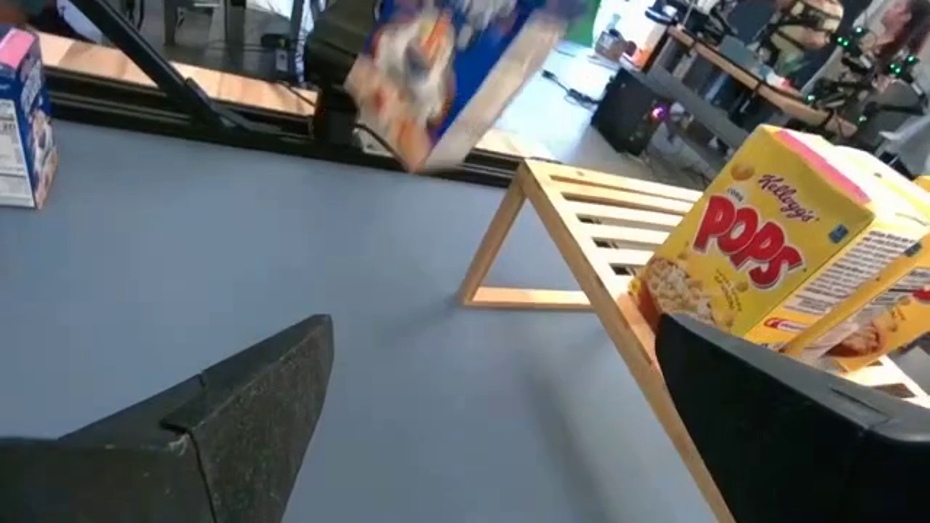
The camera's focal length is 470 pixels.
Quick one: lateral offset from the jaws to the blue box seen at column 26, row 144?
left: 33.2 cm
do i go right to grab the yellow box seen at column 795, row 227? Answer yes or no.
yes
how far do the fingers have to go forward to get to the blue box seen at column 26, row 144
25.5 cm
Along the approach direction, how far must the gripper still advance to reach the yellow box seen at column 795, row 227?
10.4 cm
